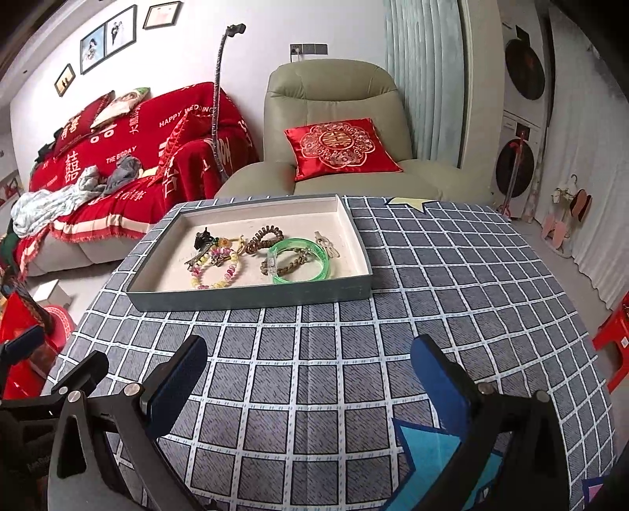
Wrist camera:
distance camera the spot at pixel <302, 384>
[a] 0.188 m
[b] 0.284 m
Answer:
[a] 0.188 m
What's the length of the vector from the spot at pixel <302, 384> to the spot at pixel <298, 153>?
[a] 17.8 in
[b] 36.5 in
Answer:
[b] 36.5 in
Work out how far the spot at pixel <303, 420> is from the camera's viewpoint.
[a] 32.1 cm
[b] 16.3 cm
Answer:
[b] 16.3 cm
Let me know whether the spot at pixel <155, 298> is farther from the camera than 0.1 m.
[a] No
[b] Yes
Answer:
[b] Yes
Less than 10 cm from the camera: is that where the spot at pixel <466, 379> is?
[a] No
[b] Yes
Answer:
[b] Yes
